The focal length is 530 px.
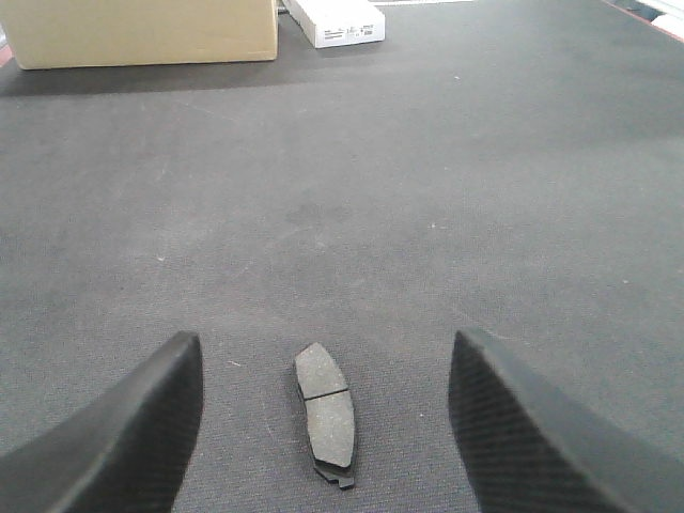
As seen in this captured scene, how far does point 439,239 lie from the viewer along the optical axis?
1.755 feet

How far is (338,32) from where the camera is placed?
100.1 cm

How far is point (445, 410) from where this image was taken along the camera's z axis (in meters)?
0.38

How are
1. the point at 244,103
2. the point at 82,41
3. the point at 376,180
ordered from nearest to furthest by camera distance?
the point at 376,180
the point at 244,103
the point at 82,41

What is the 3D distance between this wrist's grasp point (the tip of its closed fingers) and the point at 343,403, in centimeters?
26.8

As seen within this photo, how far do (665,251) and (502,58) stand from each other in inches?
21.59

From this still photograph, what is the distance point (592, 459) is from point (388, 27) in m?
1.13

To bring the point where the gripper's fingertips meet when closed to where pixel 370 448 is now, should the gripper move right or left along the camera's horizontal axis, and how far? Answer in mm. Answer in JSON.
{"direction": "right", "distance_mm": 28}

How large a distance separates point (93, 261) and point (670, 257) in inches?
21.87

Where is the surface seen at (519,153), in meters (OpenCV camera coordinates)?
(0.242, -0.102, 0.672)

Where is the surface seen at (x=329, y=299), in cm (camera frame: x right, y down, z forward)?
(0.0, 5.9, 47.1)

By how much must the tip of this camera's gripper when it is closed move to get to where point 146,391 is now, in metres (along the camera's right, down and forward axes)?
(-0.030, -0.004, -0.033)

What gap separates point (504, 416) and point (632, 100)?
0.84m

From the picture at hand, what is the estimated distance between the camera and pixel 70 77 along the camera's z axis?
0.92 m

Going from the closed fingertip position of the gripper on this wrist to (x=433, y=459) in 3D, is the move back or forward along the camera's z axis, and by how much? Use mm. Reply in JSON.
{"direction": "forward", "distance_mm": 233}

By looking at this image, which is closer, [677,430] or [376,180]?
[677,430]

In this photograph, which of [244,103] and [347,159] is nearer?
[347,159]

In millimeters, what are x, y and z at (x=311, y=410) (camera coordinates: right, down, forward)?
(-12, 124, 369)

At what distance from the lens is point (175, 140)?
72.5cm

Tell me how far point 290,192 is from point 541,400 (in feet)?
1.76

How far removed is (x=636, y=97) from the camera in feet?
2.61

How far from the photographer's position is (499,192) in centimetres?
60.1

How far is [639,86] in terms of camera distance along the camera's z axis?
0.83 meters

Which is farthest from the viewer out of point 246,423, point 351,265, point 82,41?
point 82,41

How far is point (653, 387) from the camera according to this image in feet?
1.28

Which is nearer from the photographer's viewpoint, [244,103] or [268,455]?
[268,455]

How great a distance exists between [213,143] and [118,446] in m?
0.67
